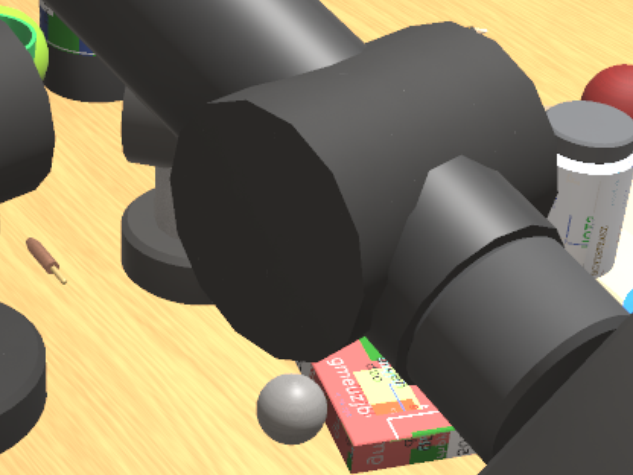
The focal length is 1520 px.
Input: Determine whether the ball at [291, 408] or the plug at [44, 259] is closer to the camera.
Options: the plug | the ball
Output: the ball
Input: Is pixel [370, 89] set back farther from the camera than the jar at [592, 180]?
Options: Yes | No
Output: No
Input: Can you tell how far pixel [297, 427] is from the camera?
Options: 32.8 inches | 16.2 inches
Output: 32.8 inches
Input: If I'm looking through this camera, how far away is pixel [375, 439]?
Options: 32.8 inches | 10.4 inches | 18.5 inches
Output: 32.8 inches
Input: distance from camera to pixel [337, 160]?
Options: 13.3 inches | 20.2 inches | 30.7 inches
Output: 20.2 inches
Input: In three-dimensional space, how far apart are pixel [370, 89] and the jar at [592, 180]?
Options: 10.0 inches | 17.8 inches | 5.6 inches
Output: 17.8 inches
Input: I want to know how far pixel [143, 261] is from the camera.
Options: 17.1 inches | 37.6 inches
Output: 37.6 inches
